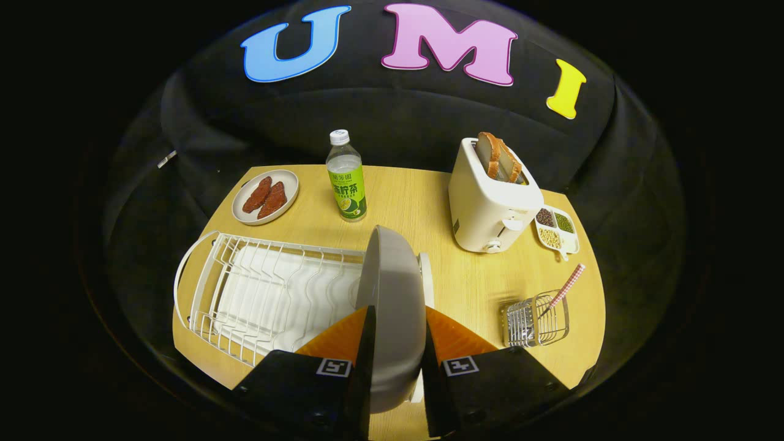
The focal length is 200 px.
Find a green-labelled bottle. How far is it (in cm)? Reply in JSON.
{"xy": [347, 177], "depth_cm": 31.5}
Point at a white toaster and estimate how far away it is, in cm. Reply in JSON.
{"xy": [490, 202], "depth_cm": 26.6}
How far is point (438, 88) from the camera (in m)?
0.378
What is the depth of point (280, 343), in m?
0.243
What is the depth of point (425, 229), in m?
0.415
